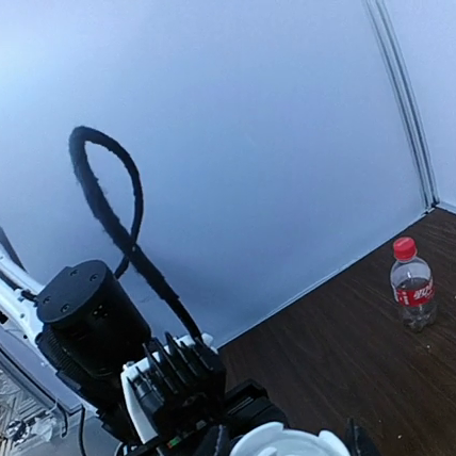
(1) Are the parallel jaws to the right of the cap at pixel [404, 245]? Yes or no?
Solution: No
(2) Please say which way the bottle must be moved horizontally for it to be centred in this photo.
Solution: Left
